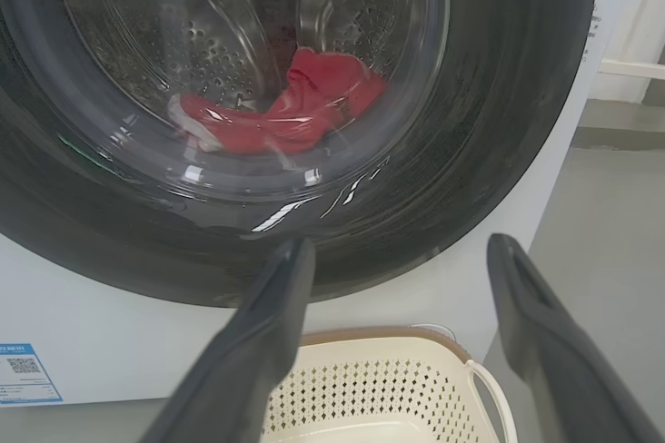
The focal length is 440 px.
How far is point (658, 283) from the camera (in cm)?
81.3
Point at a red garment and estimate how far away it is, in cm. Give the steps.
Pixel: (332, 93)
Endpoints: (195, 140), (373, 72)
Size in pixels = √((373 - 195)² + (140 - 72)²) = 191 px
Actual size ≈ 17.8 cm
Distance from the camera = focal length · actual size / size in pixels = 440 · 17.8 / 191 = 41.0 cm
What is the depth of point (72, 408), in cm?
50.8
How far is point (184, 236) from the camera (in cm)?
35.5
